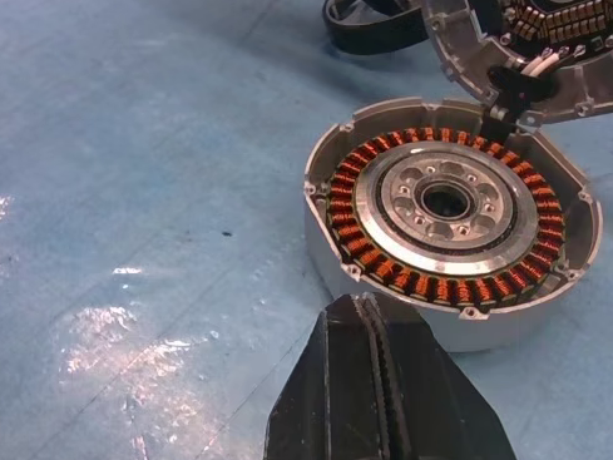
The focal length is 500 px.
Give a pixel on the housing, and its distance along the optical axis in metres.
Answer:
[448,216], 0.173 metres

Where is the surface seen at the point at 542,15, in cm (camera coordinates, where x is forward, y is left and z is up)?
(16.3, -7.7, 7.0)

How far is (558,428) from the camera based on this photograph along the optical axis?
147 millimetres

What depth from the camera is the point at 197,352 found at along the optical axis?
157 mm

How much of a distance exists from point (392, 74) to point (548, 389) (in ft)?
0.55

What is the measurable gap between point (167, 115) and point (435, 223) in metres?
0.14

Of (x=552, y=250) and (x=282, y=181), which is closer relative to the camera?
(x=552, y=250)

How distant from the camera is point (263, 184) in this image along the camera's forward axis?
0.20 metres

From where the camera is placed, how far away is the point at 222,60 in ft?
0.84

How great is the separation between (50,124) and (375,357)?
0.674ft

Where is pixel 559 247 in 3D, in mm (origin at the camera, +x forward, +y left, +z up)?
(159, -82, -6)

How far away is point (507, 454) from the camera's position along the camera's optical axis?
60 mm

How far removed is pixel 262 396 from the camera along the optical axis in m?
0.15

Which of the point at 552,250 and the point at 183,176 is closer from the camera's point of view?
the point at 552,250

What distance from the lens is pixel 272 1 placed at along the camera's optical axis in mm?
295

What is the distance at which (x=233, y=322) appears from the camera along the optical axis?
16.5cm

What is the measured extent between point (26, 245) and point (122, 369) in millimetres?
66
